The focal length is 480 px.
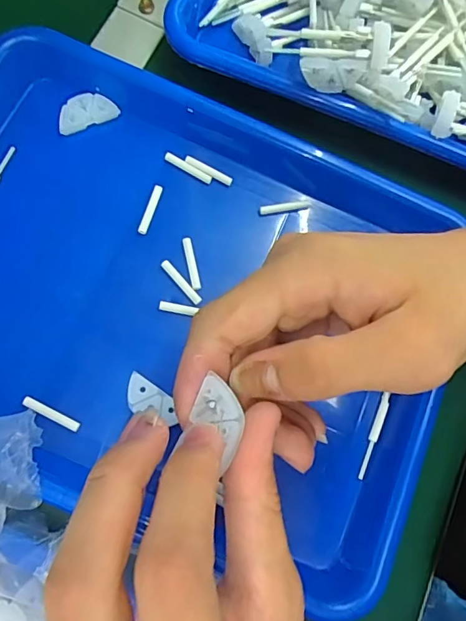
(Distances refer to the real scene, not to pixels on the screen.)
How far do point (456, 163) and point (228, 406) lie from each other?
0.25 m

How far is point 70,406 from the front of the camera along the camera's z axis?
0.896ft

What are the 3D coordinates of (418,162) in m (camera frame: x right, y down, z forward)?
(0.125, -0.100, 0.322)

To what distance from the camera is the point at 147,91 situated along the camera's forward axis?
30.1 cm

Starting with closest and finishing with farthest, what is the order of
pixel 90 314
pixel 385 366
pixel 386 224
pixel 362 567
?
pixel 385 366 < pixel 362 567 < pixel 90 314 < pixel 386 224

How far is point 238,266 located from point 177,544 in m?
0.20

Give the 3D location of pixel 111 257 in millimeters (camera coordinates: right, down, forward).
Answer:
(-75, -33, 296)

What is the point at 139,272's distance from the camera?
295mm

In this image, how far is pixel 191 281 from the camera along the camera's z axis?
297 millimetres

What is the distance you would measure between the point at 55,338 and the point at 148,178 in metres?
0.12

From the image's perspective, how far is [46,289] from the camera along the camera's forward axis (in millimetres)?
286

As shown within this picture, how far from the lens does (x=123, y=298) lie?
292 millimetres

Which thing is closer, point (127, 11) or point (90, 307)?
point (90, 307)

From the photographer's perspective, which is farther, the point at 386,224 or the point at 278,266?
the point at 386,224

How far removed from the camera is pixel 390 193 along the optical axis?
0.995ft

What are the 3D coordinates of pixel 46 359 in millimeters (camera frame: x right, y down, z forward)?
(-109, 29, 279)

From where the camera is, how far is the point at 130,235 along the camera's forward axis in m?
0.30

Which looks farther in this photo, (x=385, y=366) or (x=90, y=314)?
(x=90, y=314)

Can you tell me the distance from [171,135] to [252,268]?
0.343 ft

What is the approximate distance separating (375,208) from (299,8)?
0.519 feet

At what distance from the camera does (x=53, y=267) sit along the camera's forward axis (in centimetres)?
28.9

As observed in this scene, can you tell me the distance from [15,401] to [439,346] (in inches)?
8.78

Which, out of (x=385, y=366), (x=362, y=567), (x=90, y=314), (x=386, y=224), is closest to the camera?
(x=385, y=366)
